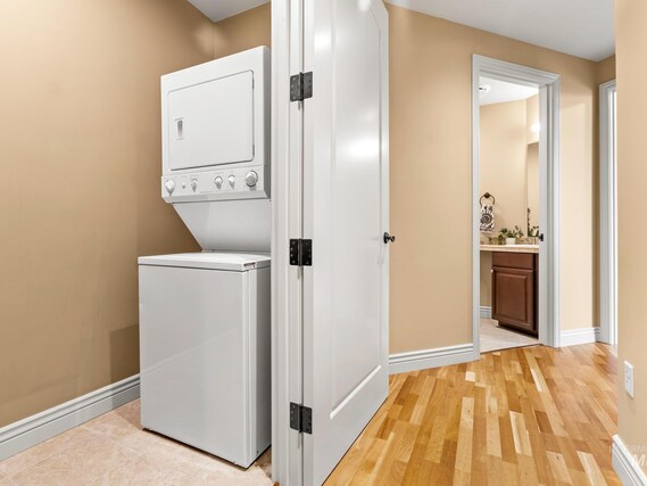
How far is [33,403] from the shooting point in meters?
1.58

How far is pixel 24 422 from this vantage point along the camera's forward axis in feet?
5.04

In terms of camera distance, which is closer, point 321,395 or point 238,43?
point 321,395

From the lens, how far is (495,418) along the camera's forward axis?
1.76m

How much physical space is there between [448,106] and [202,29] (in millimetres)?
1798

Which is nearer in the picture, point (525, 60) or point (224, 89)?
point (224, 89)

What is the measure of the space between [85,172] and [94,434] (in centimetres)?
126

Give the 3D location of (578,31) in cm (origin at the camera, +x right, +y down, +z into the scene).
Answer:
(189, -157, 259)

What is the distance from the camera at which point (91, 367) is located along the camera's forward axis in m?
1.81

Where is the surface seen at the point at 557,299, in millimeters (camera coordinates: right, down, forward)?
(1930, 468, 2881)

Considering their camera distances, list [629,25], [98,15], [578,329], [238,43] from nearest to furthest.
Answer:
[629,25] < [98,15] < [238,43] < [578,329]

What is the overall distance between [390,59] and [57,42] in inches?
72.6

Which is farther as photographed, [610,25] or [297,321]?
[610,25]

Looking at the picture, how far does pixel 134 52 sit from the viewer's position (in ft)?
6.56

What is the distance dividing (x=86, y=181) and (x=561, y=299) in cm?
345

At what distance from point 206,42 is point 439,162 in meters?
1.84

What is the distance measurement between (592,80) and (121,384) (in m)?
4.20

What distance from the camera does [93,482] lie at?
133cm

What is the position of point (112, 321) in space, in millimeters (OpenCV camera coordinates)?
(-1137, 422, 1912)

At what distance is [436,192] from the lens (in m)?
2.50

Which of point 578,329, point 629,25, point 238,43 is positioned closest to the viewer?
point 629,25

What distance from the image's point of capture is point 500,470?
4.49 ft

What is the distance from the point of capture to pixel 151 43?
82.1 inches
